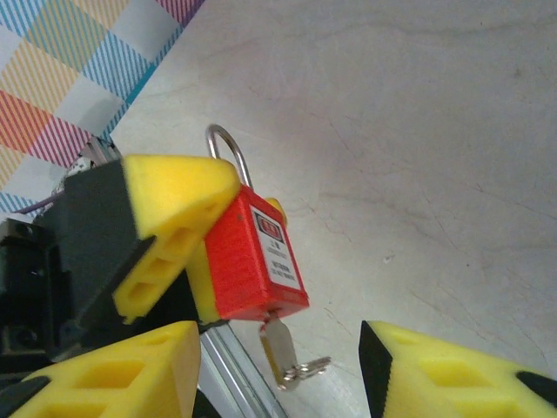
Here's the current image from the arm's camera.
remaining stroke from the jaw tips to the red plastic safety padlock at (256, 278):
2.1 centimeters.
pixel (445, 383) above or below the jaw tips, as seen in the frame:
Below.
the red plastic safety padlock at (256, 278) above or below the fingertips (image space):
Above.
